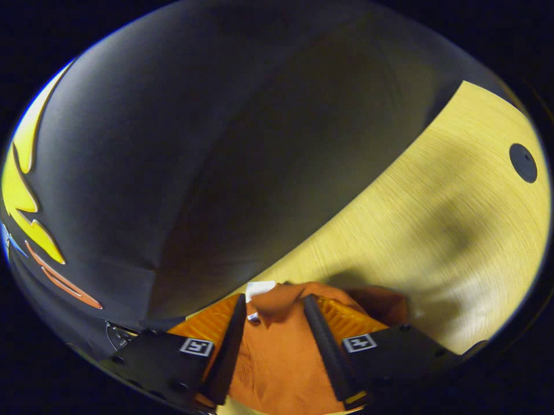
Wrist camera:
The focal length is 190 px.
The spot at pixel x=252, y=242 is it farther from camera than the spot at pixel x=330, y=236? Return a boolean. false
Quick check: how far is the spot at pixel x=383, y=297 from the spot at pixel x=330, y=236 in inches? Just about 5.2 inches.
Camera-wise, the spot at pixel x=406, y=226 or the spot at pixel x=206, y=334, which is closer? The spot at pixel x=206, y=334, by the look of it.
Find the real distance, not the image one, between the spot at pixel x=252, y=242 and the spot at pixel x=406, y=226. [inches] Best guess: 7.4 inches.
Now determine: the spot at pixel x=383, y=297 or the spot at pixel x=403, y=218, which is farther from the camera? the spot at pixel x=403, y=218
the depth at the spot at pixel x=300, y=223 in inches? Roughly 9.5 inches.
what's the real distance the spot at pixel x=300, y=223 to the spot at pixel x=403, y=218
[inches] Looks like 5.2 inches.
